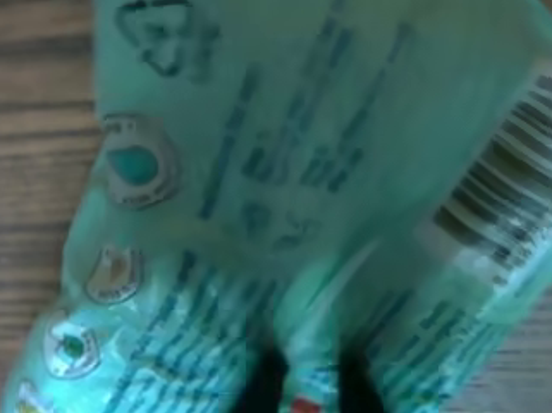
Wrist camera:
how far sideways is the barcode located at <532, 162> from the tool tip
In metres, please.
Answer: right: 0.029 meters
